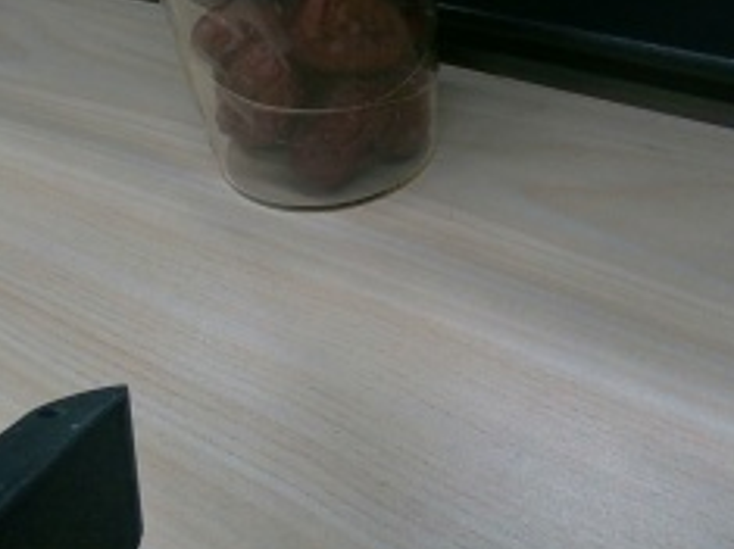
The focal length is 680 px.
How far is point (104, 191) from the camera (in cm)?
19.7
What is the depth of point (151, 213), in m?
0.189
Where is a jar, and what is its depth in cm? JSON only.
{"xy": [310, 63], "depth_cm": 15.7}
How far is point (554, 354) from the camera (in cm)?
14.7
